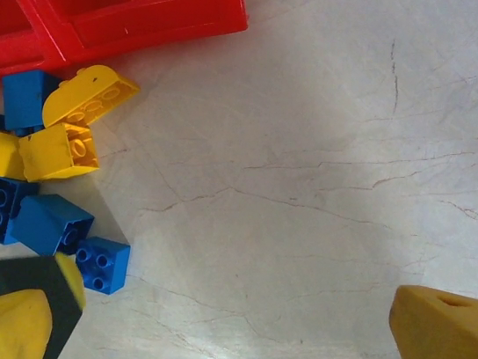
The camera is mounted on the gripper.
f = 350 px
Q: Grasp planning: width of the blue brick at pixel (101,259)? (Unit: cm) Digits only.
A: 3.6
